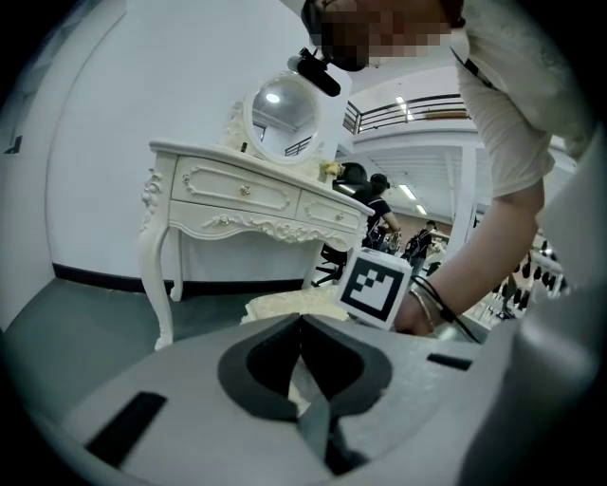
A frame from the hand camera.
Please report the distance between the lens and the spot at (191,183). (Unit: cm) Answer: 30 centimetres.
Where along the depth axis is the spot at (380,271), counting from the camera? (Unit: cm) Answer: 13 centimetres.
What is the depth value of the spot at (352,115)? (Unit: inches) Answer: 115 inches.
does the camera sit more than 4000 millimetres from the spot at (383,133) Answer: No.
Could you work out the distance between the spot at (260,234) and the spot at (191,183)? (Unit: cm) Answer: 62 centimetres.
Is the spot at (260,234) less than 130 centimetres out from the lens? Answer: Yes.
